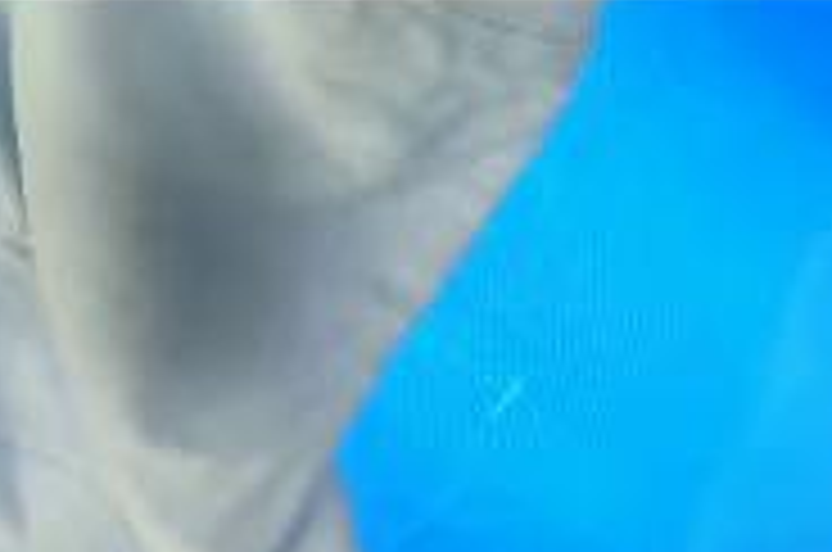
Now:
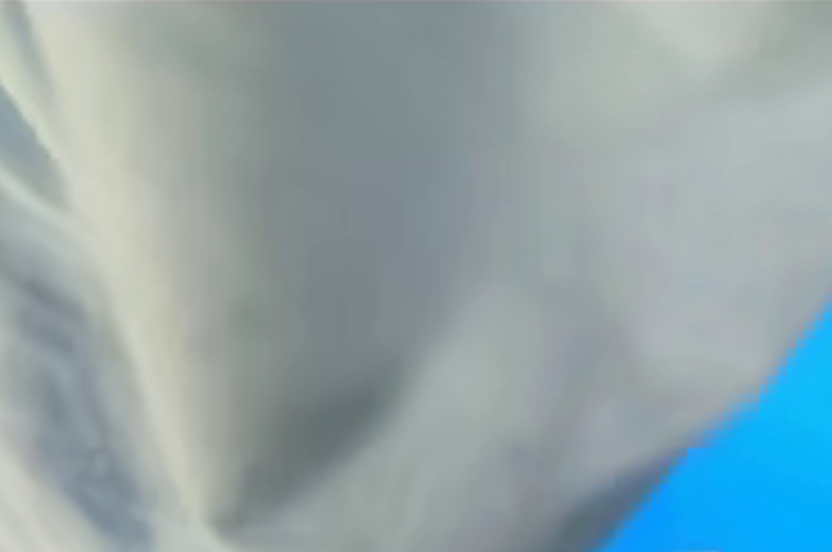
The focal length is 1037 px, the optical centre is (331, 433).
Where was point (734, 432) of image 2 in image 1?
[402, 357]
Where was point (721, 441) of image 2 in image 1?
[395, 363]
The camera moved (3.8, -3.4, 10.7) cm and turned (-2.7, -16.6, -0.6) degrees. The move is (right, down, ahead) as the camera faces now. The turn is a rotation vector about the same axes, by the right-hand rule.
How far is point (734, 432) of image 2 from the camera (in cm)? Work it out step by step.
Same point in image 1: (402, 357)
Lens distortion: small
Without the rotation = (402, 357) rotated by (2.7, 16.6, 0.6) degrees = (721, 303)
Shift in y = 303 - 432 = -129 px
Pixels from centre = 303 - 433 = -130 px
Depth = (focal length * move down - pixels from centre * move ahead) / shift = (1037 * (-3.4) - (-130) * 10.7) / (-129) = (-3525.8 - (-1391)) / (-129) = -2134.8 / (-129) = 16.5 cm
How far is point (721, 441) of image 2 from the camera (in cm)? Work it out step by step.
Same point in image 1: (395, 363)
Lens distortion: small
Without the rotation = (395, 363) rotated by (2.7, 16.6, 0.6) degrees = (713, 310)
Shift in y = 310 - 441 = -131 px
Pixels from centre = 310 - 433 = -123 px
Depth = (focal length * move down - pixels from centre * move ahead) / shift = (1037 * (-3.4) - (-123) * 10.7) / (-131) = (-3525.8 - (-1316.1)) / (-131) = -2209.7 / (-131) = 16.9 cm
